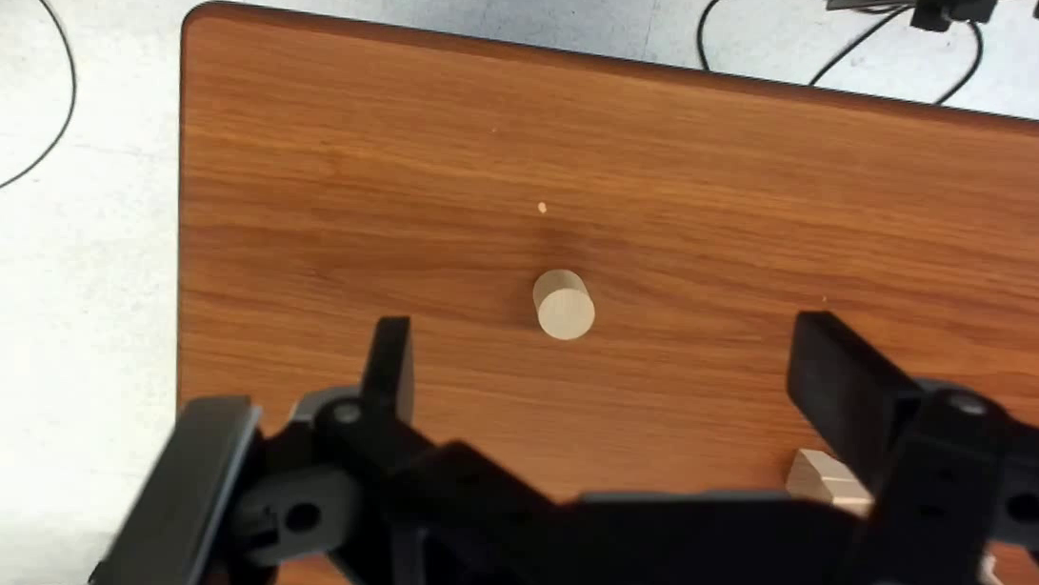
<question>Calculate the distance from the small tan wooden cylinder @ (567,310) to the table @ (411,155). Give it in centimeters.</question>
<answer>11.6 cm</answer>
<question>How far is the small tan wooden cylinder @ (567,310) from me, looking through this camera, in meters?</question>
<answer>0.359 m</answer>
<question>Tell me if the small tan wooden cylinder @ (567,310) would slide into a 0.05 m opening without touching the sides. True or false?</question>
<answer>True</answer>
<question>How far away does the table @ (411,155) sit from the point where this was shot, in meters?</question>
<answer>0.374 m</answer>
